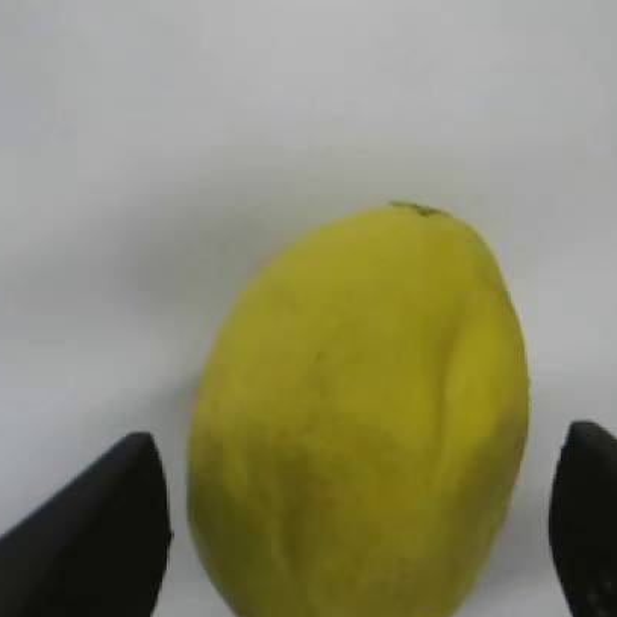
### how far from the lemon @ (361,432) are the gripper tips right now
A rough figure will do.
2 cm

